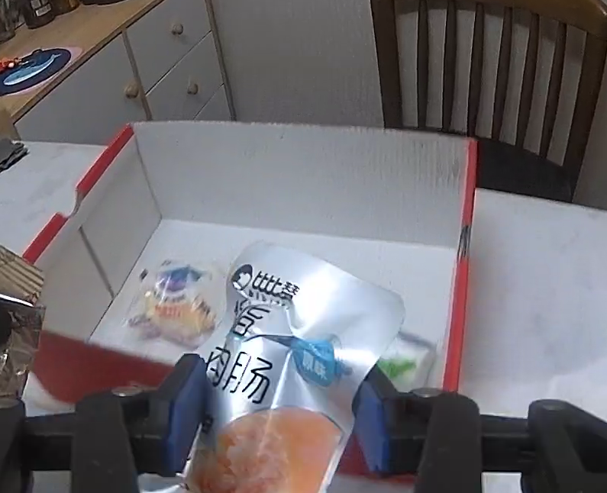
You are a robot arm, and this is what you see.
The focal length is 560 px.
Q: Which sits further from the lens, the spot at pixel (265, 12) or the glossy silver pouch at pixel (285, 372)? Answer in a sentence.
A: Measured from the camera, the farther of the glossy silver pouch at pixel (285, 372) and the spot at pixel (265, 12) is the spot at pixel (265, 12).
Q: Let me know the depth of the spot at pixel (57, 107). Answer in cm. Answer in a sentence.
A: The distance between the lens and the spot at pixel (57, 107) is 76.5 cm.
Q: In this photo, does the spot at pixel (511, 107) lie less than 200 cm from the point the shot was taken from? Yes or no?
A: Yes.
